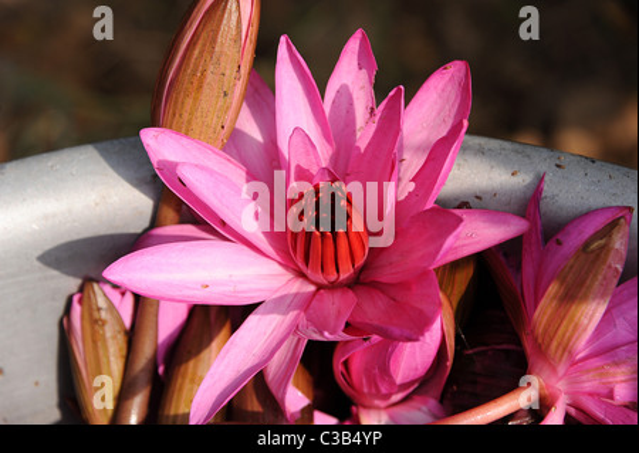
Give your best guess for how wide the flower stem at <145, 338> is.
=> 0.9 cm
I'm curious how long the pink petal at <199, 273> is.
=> 6.4 cm
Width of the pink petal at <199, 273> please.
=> 2.1 cm
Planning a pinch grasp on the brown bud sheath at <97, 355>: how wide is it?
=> 2.1 cm
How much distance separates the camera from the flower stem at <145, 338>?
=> 39.0 cm
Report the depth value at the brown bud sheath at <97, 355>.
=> 39.3 cm
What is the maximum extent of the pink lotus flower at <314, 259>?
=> 14.6 cm
